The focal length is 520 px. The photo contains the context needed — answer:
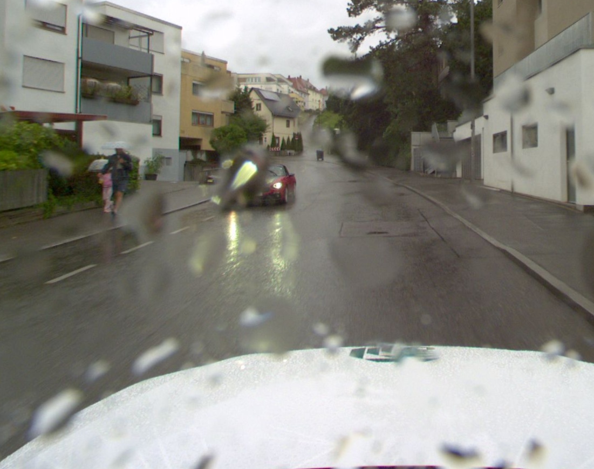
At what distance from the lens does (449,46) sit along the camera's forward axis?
113 ft

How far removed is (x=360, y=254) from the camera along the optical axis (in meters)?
7.93

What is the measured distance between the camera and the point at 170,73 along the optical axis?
36.3 meters

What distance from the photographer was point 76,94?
26.7 meters

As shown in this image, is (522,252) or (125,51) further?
(125,51)

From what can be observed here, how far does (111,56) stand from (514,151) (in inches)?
846

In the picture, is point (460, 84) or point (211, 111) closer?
point (460, 84)

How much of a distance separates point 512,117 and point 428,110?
22.3 metres

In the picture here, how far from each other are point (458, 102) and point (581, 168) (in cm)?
2911

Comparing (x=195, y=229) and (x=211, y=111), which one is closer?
(x=195, y=229)

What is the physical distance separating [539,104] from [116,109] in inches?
879

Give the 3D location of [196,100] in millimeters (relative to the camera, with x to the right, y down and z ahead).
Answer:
(-9043, -12417, 49643)

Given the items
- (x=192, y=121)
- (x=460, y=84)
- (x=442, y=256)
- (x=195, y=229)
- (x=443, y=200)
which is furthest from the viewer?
(x=192, y=121)

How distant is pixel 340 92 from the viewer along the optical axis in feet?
212

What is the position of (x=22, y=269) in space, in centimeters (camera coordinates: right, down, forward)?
(-567, 61, 1258)

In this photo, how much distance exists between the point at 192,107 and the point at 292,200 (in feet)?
115

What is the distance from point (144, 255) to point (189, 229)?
2890mm

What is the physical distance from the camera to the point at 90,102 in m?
27.3

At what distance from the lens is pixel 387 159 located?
4610 cm

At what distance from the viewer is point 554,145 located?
502 inches

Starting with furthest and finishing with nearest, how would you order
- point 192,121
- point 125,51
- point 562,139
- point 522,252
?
1. point 192,121
2. point 125,51
3. point 562,139
4. point 522,252

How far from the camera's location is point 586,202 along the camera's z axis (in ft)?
36.6

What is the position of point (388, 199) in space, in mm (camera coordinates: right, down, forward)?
(3073, -1125, 16883)
